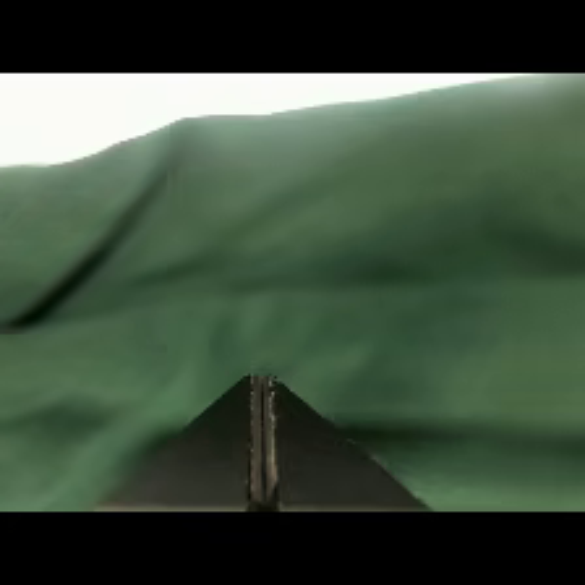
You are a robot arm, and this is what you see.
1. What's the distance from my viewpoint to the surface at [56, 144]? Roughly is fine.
8 inches from the camera.
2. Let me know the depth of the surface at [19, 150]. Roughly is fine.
Estimated at 8 inches.
